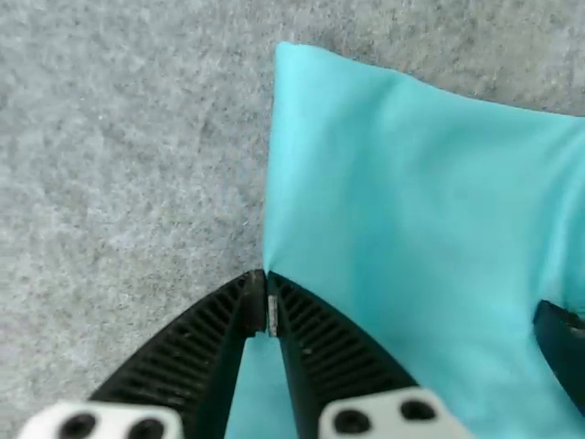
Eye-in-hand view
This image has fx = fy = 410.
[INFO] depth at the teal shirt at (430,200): 0.15 m
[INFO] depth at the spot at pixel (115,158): 0.17 m
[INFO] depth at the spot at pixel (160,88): 0.16 m
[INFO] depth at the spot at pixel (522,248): 0.15 m
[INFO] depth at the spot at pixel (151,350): 0.09 m
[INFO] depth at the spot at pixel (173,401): 0.08 m
